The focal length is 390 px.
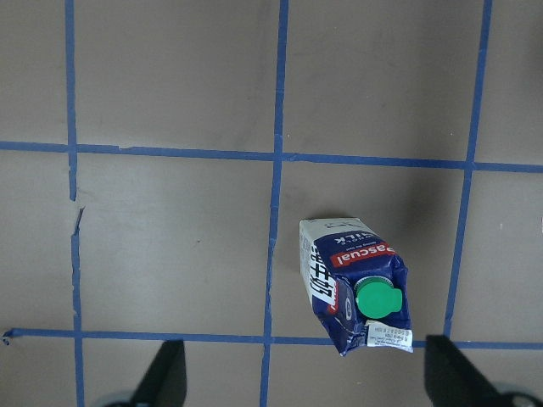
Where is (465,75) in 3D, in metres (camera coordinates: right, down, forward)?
(0.229, -0.153, 0.469)

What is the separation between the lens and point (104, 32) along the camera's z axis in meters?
0.45

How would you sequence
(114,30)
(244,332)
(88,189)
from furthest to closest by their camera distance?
1. (244,332)
2. (88,189)
3. (114,30)

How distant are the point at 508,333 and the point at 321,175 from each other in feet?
1.10

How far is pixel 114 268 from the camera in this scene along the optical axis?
49.4 cm

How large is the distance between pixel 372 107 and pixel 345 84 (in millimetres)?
42

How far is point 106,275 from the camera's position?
0.49 meters

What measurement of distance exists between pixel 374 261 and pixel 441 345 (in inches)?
7.39

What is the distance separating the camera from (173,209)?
1.589ft

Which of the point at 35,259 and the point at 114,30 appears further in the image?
the point at 35,259

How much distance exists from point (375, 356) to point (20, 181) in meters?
0.50

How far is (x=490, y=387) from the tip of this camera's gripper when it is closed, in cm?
7.0

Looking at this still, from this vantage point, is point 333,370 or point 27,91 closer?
point 27,91

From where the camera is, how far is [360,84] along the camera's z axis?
0.47 metres

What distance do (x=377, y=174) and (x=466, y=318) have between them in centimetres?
23.0

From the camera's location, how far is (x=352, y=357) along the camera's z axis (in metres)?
0.53

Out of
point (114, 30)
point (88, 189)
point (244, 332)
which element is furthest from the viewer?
point (244, 332)

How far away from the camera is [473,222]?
1.642 ft

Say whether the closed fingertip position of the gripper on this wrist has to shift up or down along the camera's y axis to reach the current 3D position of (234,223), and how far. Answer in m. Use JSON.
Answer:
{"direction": "up", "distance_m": 0.033}

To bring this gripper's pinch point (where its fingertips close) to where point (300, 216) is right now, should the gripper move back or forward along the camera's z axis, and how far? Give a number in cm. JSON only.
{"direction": "forward", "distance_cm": 33.2}

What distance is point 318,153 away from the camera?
0.48 m

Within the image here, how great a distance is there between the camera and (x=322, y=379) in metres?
0.53

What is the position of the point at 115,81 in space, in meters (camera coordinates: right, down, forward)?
(-0.182, -0.141, 0.457)

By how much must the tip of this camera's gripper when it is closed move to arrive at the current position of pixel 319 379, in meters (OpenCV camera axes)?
(0.050, 0.179, 0.370)

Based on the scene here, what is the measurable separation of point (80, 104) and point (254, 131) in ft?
0.68

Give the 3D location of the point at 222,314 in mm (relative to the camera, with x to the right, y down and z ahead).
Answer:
(-65, 143, 510)

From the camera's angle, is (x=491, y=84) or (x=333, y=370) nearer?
(x=491, y=84)
